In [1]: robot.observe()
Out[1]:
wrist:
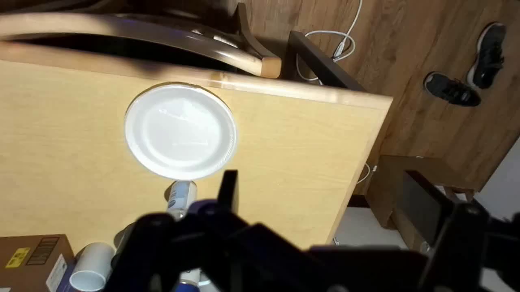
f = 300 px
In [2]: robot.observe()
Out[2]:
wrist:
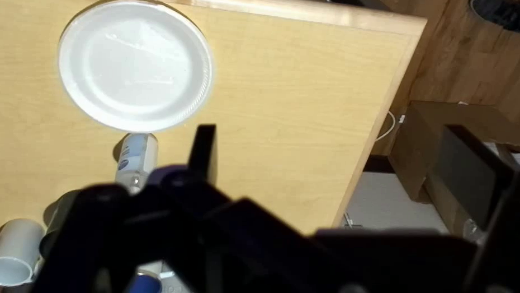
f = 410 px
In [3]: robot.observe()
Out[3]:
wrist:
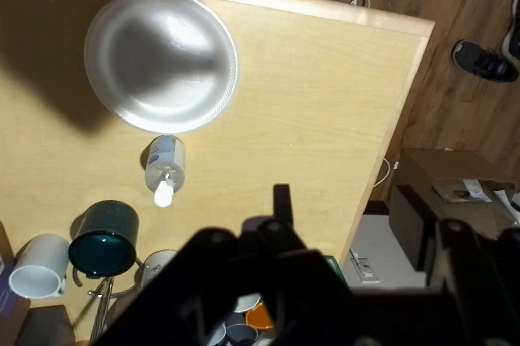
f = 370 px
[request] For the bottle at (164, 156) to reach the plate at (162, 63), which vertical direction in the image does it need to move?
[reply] up
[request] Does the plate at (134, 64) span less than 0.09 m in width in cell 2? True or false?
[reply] False.
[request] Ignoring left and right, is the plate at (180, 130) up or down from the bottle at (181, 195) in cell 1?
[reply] up
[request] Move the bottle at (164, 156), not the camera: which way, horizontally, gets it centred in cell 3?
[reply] right
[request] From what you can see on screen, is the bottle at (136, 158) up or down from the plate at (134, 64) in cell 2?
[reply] down
